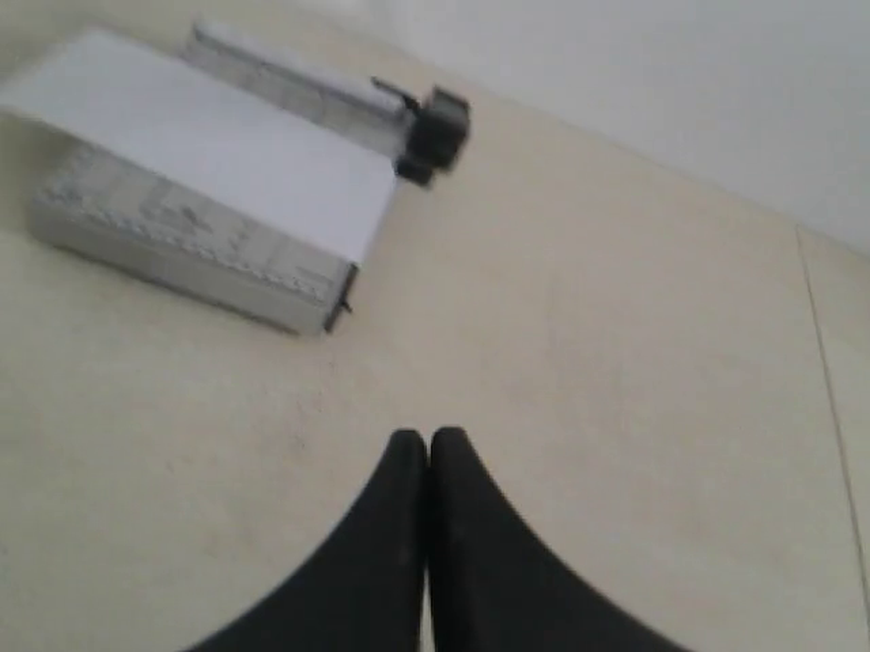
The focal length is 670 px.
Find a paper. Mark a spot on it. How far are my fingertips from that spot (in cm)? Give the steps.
Where the fingertips would meet: at (429, 476), depth: about 12.0 cm
Paper: at (125, 98), depth: about 43.3 cm
Forward = object depth - fingertip depth = 43.3 - 12.0 = 31.3 cm
Right of the fingertips: about -19.6 cm
Down from the fingertips: about -16.0 cm
Total distance = sqrt(forward^2 + right^2 + down^2) = sqrt(31.3^2 + (-19.6)^2 + (-16.0)^2) = 40.2 cm
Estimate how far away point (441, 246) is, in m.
0.499
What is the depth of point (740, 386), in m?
0.514
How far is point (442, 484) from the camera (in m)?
0.096
